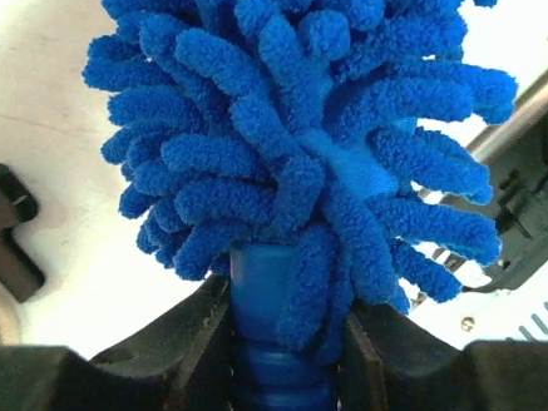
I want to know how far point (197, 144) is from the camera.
Point (197, 144) lies at roughly 9.6 cm from the camera.

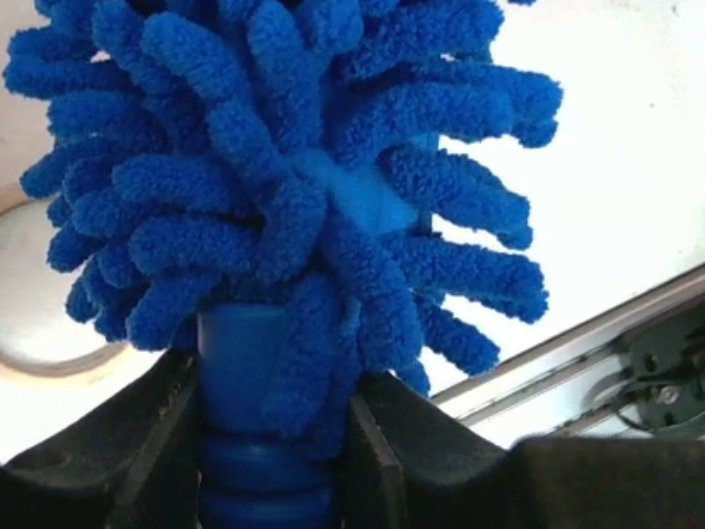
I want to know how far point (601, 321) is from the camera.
Point (601, 321) lies at roughly 38.8 cm from the camera.

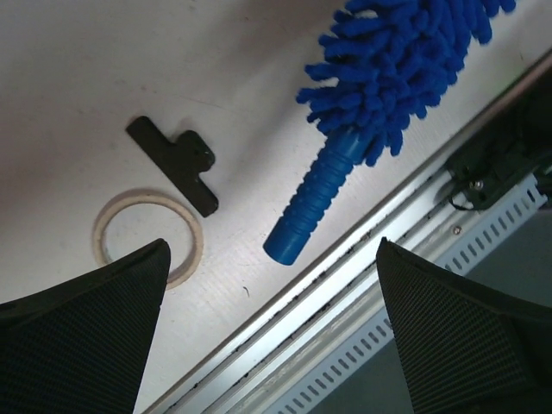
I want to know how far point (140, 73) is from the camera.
Point (140, 73) lies at roughly 27.6 cm from the camera.

